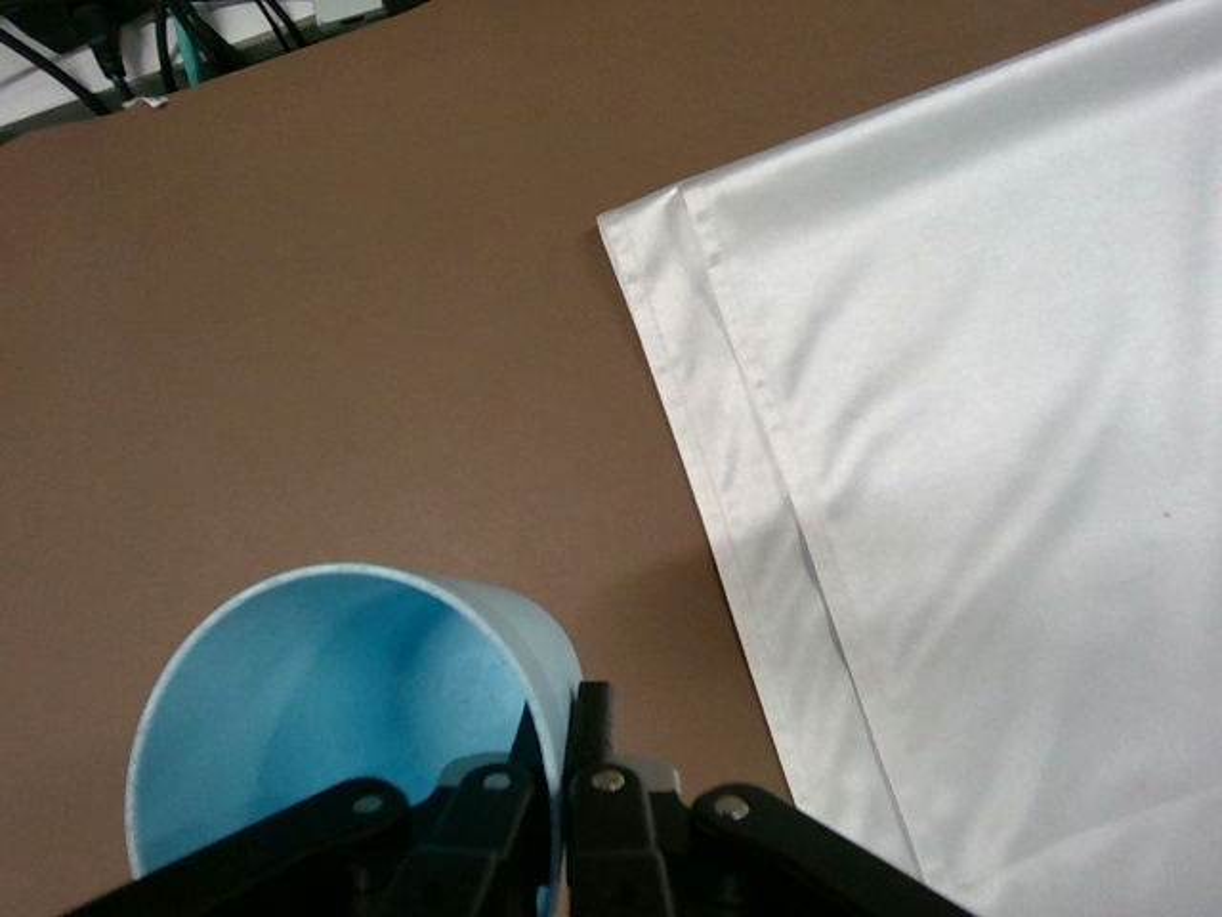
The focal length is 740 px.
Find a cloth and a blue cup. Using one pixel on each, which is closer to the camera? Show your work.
Cloth: pixel (930, 319), depth ~ 35.5 cm
Blue cup: pixel (337, 673), depth ~ 17.4 cm
Comparison: 17.4 < 35.5
Closer to the camera: blue cup
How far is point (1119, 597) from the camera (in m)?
0.334
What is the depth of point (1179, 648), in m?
0.329
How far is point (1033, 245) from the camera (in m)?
0.355
